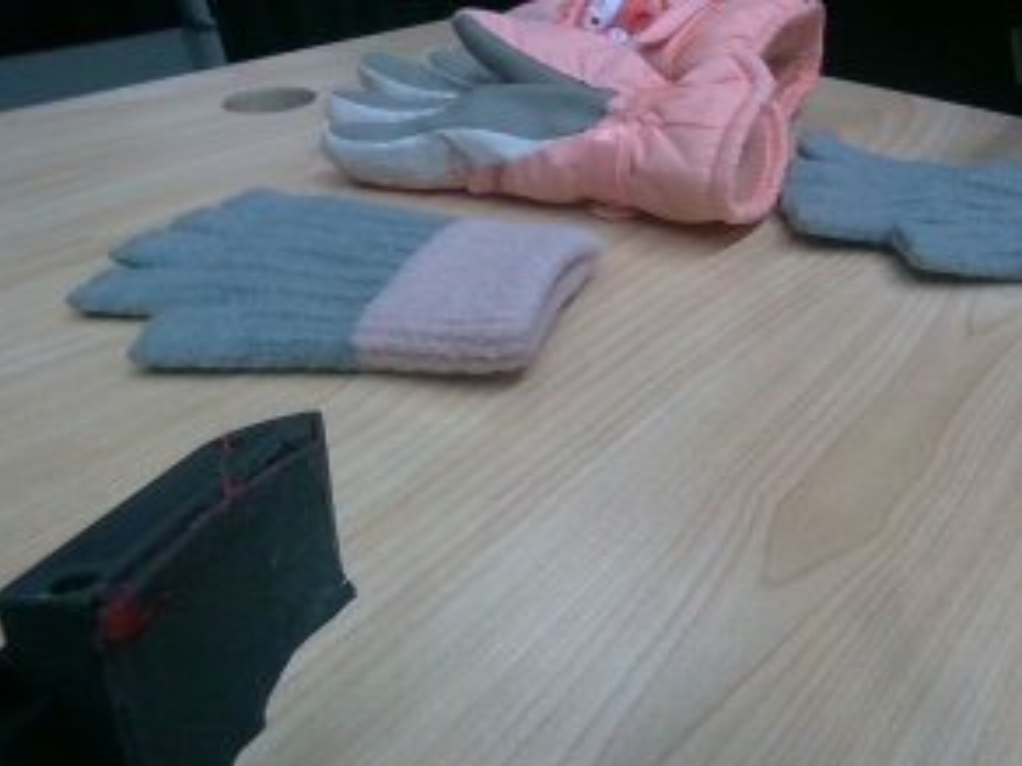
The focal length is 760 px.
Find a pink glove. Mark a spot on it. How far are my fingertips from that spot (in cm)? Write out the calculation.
Where the fingertips would meet: pixel (691, 470), depth ≈ 11.4 cm
Pink glove: pixel (638, 141), depth ≈ 27.6 cm
Ahead = object depth − fingertip depth = 27.6 − 11.4 = 16.2 cm
Right of the fingertips ≈ -0.5 cm
Down from the fingertips ≈ -10.9 cm
Straight-line distance = √(ahead² + right² + down²) = √(16.2² + (-0.5)² + (-10.9)²) = 19.5 cm
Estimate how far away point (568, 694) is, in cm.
14.1
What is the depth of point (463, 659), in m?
0.146
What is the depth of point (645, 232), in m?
0.294
